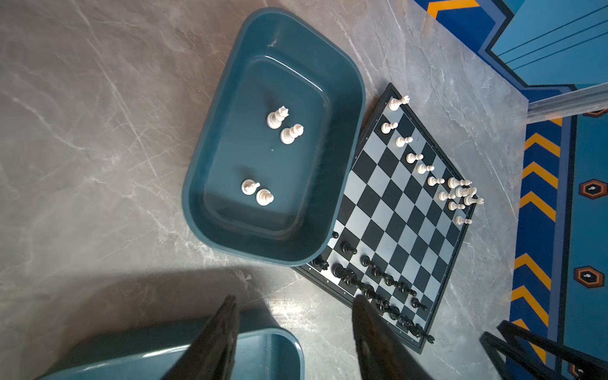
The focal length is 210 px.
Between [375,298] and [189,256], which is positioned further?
[375,298]

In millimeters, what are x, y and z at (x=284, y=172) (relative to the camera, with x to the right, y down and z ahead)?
(-17, -17, 293)

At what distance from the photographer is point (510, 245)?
0.56 m

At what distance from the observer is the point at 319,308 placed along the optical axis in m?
0.32

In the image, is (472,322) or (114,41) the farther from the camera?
(472,322)

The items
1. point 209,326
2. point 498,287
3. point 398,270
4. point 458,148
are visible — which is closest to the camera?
point 209,326

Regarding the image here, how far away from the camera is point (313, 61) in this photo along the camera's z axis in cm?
27.9

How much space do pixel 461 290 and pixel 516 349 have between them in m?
0.29

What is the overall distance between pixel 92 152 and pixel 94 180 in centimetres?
2.7

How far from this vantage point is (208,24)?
25.9 centimetres

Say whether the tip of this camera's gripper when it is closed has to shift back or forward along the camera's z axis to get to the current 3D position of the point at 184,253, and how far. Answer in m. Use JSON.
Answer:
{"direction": "forward", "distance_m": 0.153}

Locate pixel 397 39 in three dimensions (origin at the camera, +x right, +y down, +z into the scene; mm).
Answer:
(188, -252, 393)

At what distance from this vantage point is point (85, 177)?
0.21 metres

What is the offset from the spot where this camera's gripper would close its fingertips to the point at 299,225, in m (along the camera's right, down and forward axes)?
(0.005, 0.000, 0.202)

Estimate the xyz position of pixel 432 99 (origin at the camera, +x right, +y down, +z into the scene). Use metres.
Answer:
(0.276, -0.165, 0.432)

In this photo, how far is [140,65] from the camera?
0.23m

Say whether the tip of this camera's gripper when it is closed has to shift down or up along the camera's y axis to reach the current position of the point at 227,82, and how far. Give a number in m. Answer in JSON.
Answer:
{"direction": "up", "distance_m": 0.146}

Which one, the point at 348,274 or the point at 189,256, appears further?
the point at 348,274

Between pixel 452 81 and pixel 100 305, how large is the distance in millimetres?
672

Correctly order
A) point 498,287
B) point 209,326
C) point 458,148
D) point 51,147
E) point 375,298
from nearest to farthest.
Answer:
point 209,326, point 51,147, point 375,298, point 458,148, point 498,287

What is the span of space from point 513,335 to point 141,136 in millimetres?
462

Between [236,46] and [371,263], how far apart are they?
1.045ft

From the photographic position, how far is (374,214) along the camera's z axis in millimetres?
336

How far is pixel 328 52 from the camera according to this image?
25.9 cm

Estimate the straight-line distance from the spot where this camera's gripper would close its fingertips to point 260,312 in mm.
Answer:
214

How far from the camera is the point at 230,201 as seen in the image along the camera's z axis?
10.38 inches

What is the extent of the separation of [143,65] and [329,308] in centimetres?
38.2
